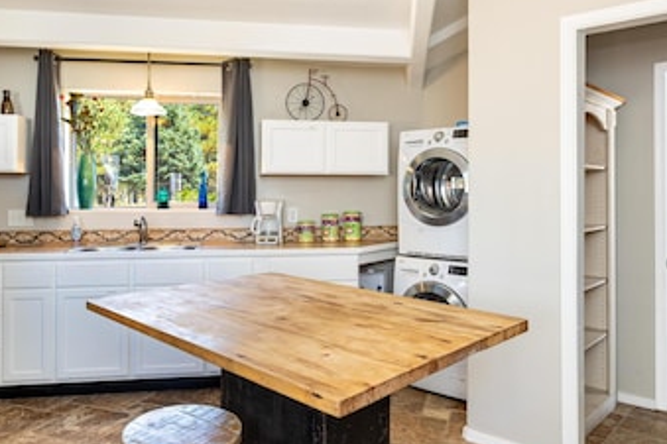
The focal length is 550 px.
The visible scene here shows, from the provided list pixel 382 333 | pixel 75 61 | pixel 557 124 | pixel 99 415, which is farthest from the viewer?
pixel 75 61

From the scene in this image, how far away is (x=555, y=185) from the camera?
2.70 meters

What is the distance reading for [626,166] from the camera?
3.54 metres

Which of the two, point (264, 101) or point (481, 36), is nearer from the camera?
point (481, 36)

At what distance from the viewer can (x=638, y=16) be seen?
2.46 metres

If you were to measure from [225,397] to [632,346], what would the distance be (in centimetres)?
266

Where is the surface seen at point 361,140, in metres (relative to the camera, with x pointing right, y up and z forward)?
(0.20, 0.64, 4.27)

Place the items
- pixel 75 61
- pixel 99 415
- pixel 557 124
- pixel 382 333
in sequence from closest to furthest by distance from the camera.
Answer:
pixel 382 333 < pixel 557 124 < pixel 99 415 < pixel 75 61

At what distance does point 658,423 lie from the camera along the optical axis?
3342mm

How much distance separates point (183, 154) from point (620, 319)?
3313 mm

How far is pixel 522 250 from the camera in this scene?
9.33 feet

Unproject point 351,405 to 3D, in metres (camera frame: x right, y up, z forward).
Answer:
(0.03, -0.41, 1.29)

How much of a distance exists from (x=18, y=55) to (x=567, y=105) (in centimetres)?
367

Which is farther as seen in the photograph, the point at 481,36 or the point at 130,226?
the point at 130,226

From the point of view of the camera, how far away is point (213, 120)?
4.46m

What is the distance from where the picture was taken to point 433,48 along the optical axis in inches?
169

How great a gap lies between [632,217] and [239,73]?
285 cm

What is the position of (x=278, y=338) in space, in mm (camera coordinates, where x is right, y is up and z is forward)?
(-176, -354, 1707)

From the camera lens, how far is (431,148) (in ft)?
11.7

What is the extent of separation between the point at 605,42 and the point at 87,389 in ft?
13.0

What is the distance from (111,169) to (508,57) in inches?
120

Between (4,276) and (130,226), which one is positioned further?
(130,226)

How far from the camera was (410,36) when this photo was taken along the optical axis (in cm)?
393
